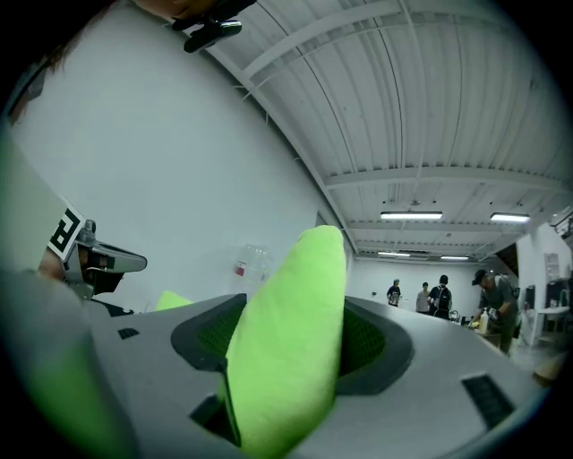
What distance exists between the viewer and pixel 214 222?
0.945 metres

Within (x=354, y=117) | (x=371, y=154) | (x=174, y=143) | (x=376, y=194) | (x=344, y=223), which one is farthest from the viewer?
(x=344, y=223)

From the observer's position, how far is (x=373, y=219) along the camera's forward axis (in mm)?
3112

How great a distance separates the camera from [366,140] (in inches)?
54.35

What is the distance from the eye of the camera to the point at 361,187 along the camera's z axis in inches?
87.73

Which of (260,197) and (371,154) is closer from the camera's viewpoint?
(260,197)

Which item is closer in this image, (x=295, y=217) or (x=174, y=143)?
(x=174, y=143)

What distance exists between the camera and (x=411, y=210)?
221.7 centimetres

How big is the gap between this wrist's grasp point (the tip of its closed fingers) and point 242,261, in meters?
0.965

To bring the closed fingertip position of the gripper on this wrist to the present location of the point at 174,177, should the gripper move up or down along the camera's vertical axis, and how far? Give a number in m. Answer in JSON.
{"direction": "up", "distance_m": 0.384}

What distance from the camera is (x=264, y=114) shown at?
129.7 centimetres

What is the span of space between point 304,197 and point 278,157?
0.745 m

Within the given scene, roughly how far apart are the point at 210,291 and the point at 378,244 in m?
5.167

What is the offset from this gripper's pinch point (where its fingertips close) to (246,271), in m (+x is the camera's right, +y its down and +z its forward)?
(-0.295, 0.259, 0.843)

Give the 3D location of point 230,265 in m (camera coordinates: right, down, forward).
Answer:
(-0.475, 0.308, 1.056)

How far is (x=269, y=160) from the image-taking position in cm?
140.2

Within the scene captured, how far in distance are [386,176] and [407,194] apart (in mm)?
822

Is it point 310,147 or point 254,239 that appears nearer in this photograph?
point 254,239

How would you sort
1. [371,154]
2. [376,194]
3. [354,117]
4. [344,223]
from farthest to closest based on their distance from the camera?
[344,223] > [376,194] > [371,154] > [354,117]

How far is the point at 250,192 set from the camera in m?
1.215

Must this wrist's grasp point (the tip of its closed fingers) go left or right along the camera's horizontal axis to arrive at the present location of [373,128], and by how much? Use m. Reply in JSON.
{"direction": "right", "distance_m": 1.014}

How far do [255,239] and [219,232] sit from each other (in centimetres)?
37.4

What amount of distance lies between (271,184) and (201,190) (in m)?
0.768

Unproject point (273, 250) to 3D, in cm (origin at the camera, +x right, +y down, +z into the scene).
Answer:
(-15.7, 24.1, 148.6)

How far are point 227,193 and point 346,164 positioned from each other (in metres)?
1.768

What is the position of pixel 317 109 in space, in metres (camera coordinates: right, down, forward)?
(0.334, -1.335, 1.206)

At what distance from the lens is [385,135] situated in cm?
122.5
